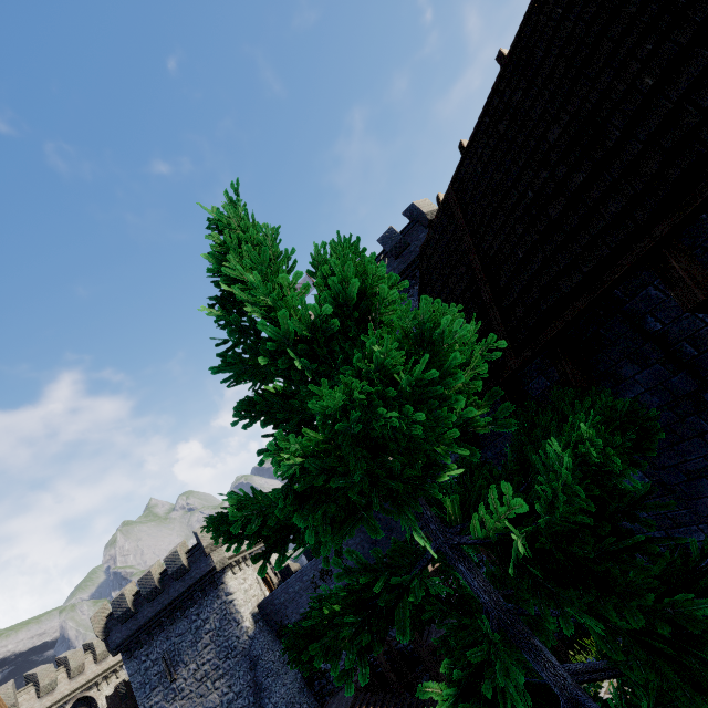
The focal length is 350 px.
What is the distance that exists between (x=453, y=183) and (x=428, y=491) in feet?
18.4

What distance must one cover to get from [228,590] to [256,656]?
14.8 ft

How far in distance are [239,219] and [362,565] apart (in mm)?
4096

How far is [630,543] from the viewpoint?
1.94m

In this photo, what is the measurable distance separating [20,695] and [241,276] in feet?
145

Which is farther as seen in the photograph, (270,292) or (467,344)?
(467,344)

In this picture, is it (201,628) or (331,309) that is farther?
(201,628)

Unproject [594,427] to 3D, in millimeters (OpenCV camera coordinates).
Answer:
(1389, 425, 2043)

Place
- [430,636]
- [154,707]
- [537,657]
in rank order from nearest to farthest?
[537,657] → [430,636] → [154,707]

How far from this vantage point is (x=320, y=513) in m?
1.94

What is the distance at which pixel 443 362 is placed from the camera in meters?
2.38

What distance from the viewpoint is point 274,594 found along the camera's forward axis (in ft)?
85.4

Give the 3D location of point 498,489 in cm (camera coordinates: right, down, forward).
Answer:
(115, 108, 283)

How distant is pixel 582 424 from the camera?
183 cm

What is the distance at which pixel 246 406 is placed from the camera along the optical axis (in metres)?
3.74

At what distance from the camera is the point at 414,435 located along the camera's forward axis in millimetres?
2283

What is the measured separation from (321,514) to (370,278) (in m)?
1.65

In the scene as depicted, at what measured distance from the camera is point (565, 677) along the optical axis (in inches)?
101

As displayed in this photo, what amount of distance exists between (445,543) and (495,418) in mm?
1104

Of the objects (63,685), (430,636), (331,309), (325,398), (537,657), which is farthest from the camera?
(63,685)

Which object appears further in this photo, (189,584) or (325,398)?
(189,584)

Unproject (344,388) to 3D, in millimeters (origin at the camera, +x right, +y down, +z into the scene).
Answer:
(-51, 190, 1926)

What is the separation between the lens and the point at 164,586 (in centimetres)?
2620
